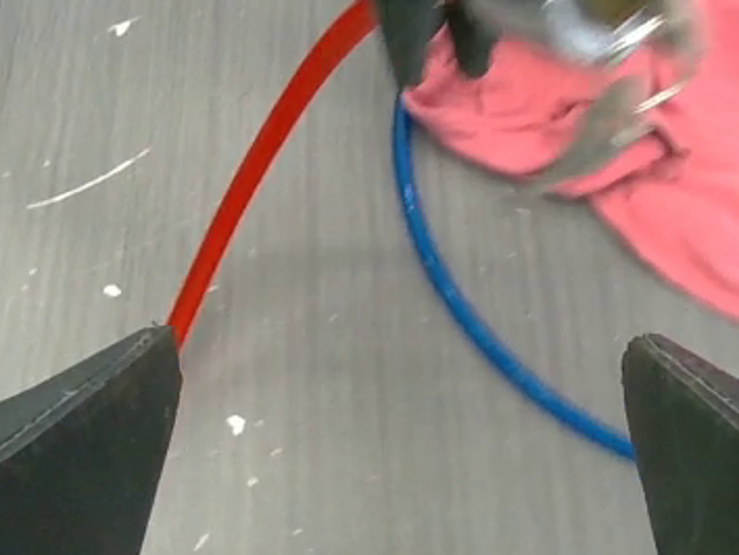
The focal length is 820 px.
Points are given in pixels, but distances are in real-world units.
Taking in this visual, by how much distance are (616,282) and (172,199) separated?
29.8cm

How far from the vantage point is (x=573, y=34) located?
156 millimetres

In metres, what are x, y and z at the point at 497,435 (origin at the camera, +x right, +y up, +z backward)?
(0.078, -0.095, -0.495)

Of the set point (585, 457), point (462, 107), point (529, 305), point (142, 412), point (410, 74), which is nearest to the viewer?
point (142, 412)

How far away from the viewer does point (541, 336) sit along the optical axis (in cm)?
52.6

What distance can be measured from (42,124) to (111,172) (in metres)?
0.054

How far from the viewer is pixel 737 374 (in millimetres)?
544

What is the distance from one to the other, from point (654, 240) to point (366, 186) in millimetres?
203

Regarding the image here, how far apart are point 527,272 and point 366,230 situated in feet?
0.363

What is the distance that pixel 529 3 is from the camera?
0.540ft

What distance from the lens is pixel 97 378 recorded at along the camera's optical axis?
0.387 ft

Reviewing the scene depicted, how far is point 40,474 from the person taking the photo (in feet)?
0.324

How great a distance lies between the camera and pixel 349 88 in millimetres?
571

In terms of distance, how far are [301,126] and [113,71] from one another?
126 mm

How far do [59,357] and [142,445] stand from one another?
35.5 centimetres

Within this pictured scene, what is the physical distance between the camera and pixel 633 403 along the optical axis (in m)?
0.142

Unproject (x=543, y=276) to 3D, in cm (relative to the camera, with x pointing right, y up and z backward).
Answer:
(11.7, 0.1, -54.3)

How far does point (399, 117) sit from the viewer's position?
1.828 ft

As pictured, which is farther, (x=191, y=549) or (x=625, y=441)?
(x=625, y=441)

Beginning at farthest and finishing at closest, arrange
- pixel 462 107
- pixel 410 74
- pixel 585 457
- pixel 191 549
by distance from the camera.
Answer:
1. pixel 462 107
2. pixel 585 457
3. pixel 191 549
4. pixel 410 74

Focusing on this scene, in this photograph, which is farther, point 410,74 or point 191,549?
point 191,549

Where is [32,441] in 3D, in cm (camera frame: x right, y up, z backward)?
(-3.9, -1.9, -9.6)

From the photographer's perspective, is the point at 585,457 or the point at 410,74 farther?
the point at 585,457
